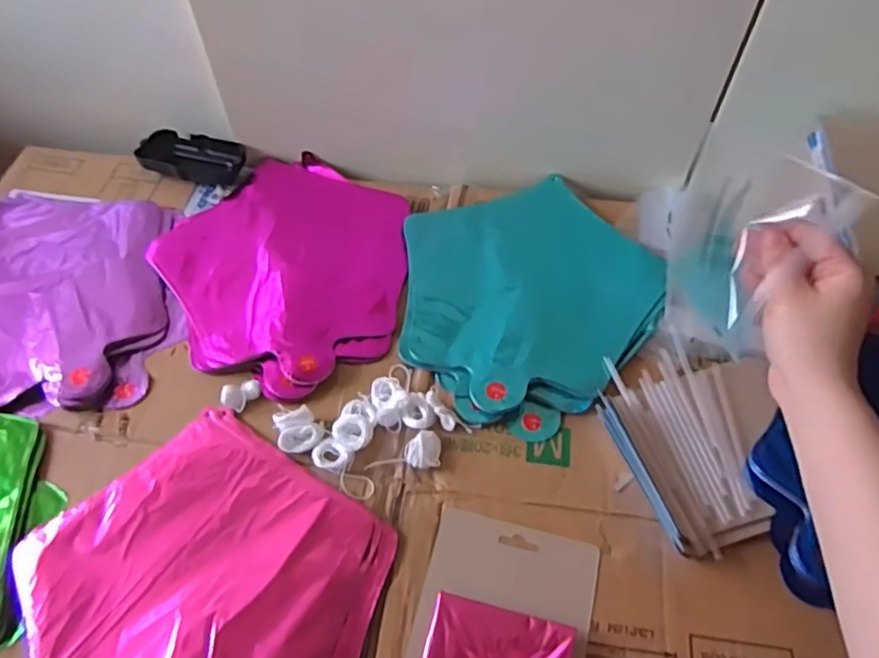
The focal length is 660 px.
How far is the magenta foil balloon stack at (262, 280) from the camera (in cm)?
60.1
